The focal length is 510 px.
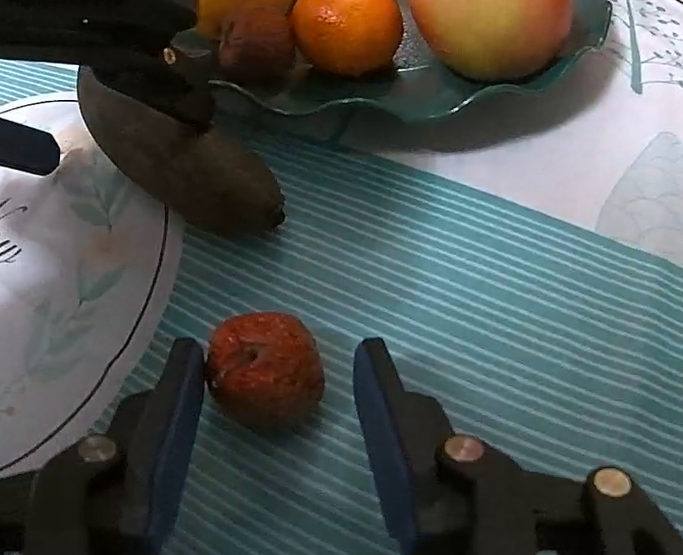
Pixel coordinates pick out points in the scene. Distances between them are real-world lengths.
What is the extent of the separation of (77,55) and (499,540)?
13.5cm

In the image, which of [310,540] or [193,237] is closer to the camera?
[310,540]

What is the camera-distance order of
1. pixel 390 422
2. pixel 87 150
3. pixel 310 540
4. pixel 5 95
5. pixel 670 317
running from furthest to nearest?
1. pixel 5 95
2. pixel 87 150
3. pixel 670 317
4. pixel 310 540
5. pixel 390 422

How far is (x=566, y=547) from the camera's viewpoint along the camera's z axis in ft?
0.239

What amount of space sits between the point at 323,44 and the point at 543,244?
0.359 ft

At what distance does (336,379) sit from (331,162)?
82 millimetres

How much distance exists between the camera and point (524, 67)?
6.63 inches

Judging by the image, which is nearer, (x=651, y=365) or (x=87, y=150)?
(x=651, y=365)

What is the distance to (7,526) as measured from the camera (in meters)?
0.061

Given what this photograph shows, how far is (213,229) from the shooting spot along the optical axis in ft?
0.539

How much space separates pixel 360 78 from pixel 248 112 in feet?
0.158

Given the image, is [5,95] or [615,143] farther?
[5,95]

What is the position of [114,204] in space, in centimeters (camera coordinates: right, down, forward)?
(-8.6, -2.7, 17.9)

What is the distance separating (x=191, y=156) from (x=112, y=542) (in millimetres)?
120

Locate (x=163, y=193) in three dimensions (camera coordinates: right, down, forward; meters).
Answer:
(-0.059, -0.027, 0.161)

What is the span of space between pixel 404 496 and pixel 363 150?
13.4 centimetres

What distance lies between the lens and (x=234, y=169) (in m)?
0.154

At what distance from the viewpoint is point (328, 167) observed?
18.2 cm

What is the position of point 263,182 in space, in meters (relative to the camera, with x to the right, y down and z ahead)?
(-0.024, -0.029, 0.155)

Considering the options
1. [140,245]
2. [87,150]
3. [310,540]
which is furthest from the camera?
[87,150]

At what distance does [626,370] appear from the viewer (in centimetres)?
13.6

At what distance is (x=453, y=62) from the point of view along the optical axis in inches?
6.99

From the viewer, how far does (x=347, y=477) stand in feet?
0.420
